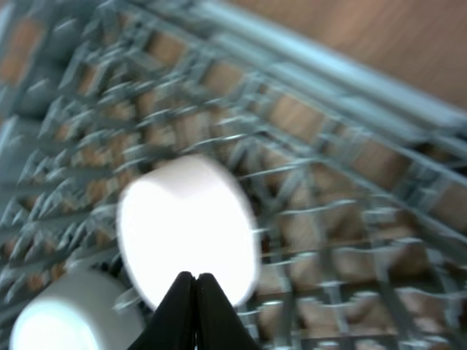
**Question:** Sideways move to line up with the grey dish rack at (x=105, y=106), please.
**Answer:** 9.5 cm to the left

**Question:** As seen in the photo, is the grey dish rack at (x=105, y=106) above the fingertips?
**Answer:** yes

